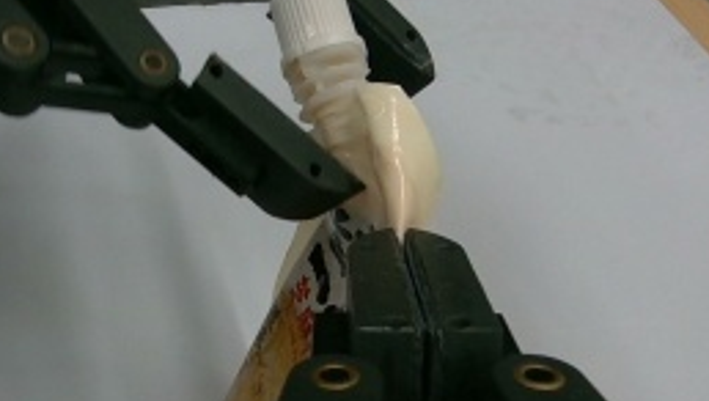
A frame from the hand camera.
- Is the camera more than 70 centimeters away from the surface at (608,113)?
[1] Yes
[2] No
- [2]
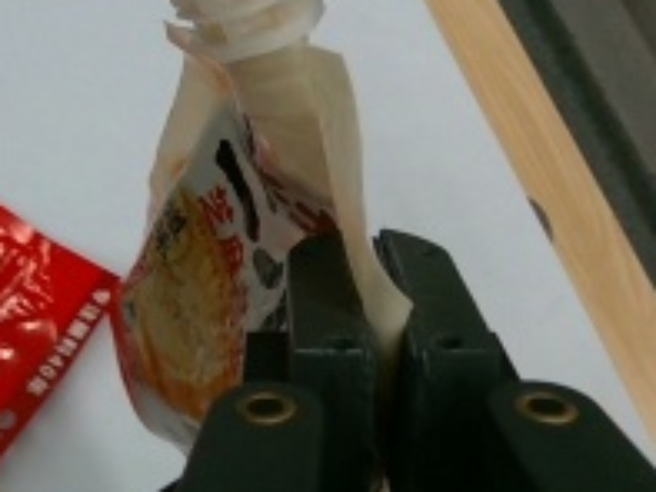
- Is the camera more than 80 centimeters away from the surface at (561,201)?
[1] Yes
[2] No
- [2]
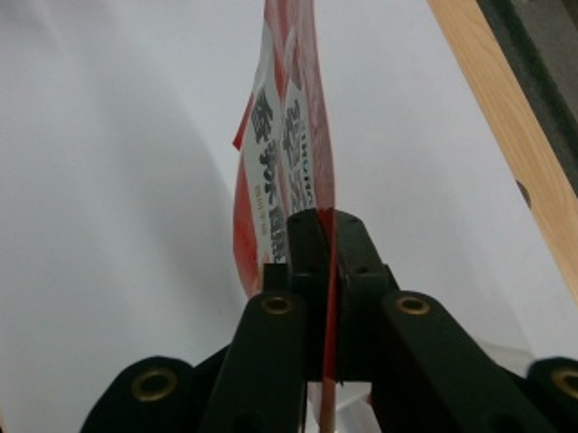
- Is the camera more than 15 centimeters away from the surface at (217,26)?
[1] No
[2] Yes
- [2]
